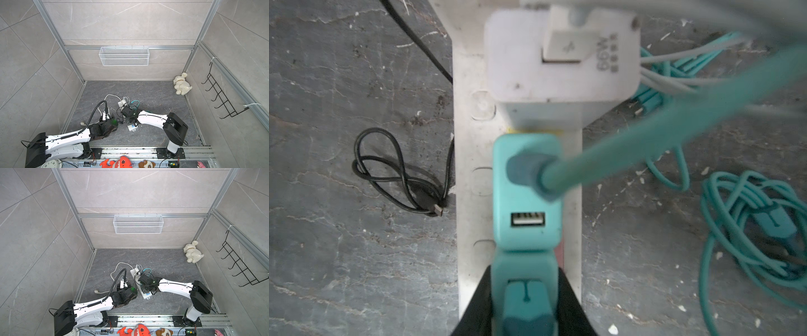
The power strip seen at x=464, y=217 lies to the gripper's left.
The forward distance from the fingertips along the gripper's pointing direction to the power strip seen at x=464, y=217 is 0.029 m.
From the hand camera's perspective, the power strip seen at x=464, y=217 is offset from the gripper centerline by 0.010 m up.
